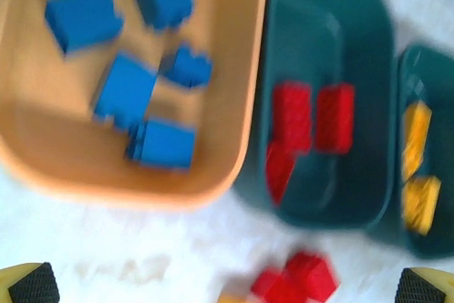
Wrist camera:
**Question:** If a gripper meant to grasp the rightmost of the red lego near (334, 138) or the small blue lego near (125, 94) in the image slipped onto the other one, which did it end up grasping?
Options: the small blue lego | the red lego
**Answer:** the small blue lego

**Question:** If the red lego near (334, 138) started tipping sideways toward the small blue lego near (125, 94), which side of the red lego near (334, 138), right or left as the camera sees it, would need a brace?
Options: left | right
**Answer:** left

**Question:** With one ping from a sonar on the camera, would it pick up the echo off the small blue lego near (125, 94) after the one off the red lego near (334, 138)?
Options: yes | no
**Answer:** no

